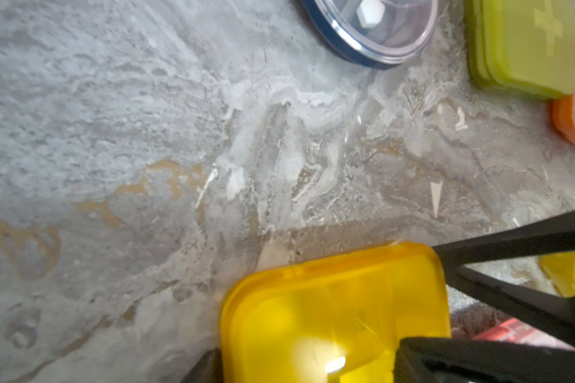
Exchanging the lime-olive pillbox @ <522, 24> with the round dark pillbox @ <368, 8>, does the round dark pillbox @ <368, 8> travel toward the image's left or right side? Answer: right
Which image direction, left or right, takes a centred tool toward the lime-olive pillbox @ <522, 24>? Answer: right
